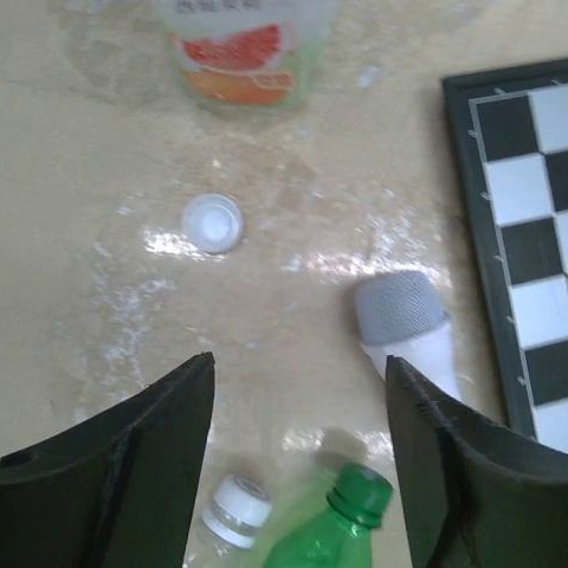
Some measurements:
> Turn the picture a quarter turn clockwise: would the white cap at 212,219 be above or below the green bottle at 335,539?
above
> To wedge a folded napkin into the gap between the green bottle at 335,539 and the white cap at 212,219, which side of the white cap at 212,219 should it go against, from the camera's view: left or right?
right
> When a scanner sweeps this picture from top to bottom, does it reach the green bottle at 335,539 earlier than the white cap at 212,219?
no
